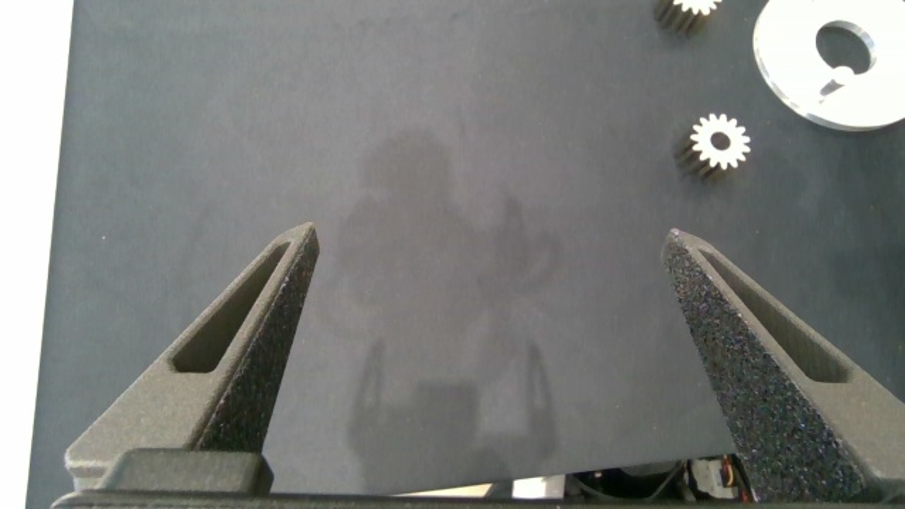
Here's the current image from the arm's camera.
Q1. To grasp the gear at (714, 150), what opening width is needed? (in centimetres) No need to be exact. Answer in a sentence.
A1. To fit around the gear at (714, 150), the fingers should spread 4cm.

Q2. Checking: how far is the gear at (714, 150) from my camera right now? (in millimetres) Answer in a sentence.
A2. Looking through the camera, the gear at (714, 150) is about 316mm away.

